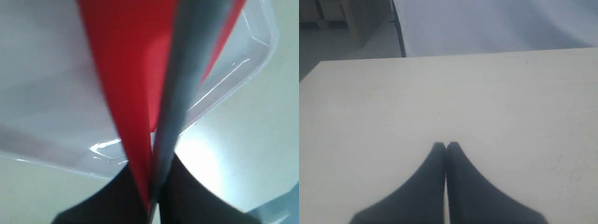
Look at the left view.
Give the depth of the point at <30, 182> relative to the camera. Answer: 20.9 centimetres
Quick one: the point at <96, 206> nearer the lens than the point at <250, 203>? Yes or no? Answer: yes
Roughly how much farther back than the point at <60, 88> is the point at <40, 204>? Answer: 8.2 centimetres
